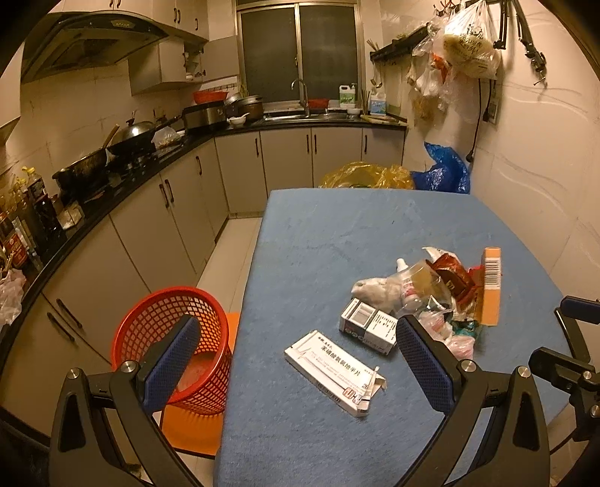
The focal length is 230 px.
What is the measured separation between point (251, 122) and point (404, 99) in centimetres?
119.2

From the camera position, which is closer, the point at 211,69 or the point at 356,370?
the point at 356,370

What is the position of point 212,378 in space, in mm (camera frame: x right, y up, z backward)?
(-104, -158, -236)

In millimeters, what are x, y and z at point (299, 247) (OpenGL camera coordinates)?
(2, 4, -434)

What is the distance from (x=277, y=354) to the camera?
26.3cm

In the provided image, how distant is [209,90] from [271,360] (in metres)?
2.28

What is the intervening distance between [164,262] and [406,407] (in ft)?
3.63

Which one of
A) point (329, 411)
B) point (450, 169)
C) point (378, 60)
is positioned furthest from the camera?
point (378, 60)

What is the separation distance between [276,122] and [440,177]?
4.004 ft

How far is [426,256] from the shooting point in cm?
39.7

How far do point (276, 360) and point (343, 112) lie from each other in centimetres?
210.5

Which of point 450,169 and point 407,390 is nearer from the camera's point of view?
point 407,390

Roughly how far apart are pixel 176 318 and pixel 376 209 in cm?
50.3

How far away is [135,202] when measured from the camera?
757 millimetres

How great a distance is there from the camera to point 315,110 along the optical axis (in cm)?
175.9

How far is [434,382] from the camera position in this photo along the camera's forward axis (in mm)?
65

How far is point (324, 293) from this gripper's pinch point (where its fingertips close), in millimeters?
217

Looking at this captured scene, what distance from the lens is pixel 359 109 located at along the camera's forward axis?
1701 millimetres

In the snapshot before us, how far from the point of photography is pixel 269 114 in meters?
1.83

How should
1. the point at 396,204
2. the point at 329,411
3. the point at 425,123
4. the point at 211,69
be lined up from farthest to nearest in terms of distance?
the point at 211,69 > the point at 425,123 > the point at 396,204 > the point at 329,411

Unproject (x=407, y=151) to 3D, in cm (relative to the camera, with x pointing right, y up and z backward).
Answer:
(80.0, 71.3, -144.0)

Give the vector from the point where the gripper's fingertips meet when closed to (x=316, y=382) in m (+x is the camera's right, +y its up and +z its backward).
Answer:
(0.020, -0.113, -0.094)

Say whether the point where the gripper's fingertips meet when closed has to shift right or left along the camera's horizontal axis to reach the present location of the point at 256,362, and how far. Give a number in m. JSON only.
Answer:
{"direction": "left", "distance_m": 0.051}

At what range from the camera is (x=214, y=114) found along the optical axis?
54.39 inches

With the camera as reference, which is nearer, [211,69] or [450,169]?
[450,169]

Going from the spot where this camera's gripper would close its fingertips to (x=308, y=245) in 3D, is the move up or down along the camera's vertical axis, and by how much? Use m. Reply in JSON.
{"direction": "up", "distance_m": 0.041}

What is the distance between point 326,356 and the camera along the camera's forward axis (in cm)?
24.6
